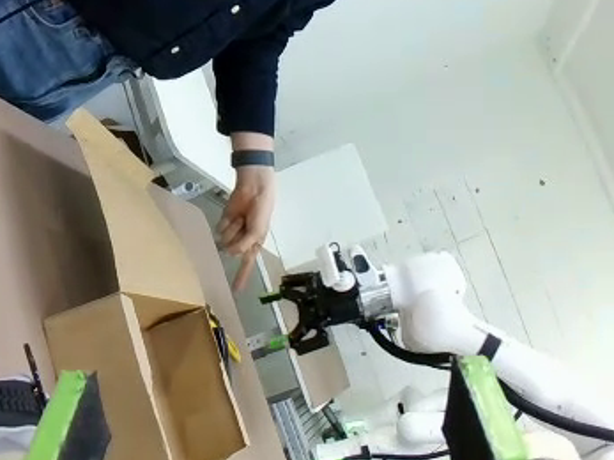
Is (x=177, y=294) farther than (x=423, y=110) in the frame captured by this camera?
No

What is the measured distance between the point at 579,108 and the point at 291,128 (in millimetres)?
1635

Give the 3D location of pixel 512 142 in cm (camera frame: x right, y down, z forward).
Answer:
(114.6, -46.7, 342.0)

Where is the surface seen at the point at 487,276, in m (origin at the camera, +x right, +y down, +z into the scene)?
(0.972, 0.258, 3.362)

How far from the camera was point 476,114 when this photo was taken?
136.13 inches

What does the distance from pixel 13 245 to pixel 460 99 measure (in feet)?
10.585

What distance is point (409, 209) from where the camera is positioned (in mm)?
3463

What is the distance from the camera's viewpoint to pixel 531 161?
3395mm

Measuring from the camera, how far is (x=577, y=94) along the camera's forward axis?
3324mm

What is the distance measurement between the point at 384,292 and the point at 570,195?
2.677m

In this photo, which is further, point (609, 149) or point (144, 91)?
point (609, 149)

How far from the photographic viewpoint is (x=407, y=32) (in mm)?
2974

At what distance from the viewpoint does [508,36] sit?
3283mm

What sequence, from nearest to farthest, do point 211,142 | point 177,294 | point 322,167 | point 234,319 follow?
point 177,294, point 234,319, point 211,142, point 322,167

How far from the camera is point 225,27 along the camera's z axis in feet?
2.441

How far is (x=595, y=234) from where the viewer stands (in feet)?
10.835

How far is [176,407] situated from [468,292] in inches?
110.44

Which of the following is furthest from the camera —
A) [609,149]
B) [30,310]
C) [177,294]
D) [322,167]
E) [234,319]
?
[609,149]

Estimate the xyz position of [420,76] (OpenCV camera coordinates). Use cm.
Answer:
(62.8, -82.1, 339.3)

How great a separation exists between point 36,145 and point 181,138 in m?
0.671

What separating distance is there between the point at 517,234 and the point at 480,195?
294mm

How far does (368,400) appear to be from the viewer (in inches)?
120.50

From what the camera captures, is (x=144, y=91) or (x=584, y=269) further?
(x=584, y=269)
